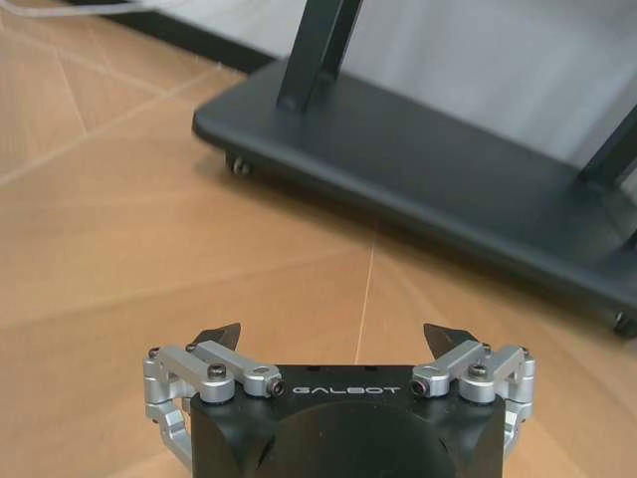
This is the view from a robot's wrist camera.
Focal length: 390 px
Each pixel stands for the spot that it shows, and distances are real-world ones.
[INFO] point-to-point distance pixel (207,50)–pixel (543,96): 64.3 cm
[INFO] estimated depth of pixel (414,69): 68.6 cm
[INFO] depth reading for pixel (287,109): 46.6 cm
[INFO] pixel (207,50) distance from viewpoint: 79.2 cm
